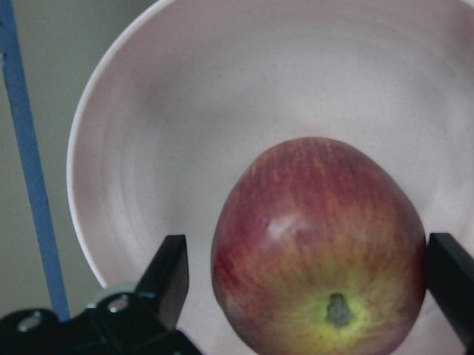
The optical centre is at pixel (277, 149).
Describe the apple's position with the gripper's fingertips as the reference point: three values x, y, z in centimeters, camera axes x forward, y left, z up.
-4.9, 0.0, 1.1
